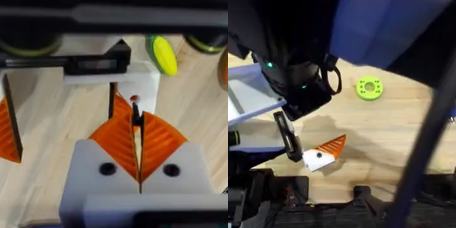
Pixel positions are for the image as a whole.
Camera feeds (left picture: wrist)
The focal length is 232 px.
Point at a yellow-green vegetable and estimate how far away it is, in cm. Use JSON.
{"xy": [164, 54], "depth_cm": 37.9}
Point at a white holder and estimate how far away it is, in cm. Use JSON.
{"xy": [144, 80], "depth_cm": 20.5}
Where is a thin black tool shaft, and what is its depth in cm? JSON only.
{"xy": [135, 117], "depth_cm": 18.9}
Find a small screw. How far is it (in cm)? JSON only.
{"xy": [134, 99], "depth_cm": 22.3}
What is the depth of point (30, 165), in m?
0.437
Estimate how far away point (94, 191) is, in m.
0.130
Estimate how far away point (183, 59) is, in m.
0.427
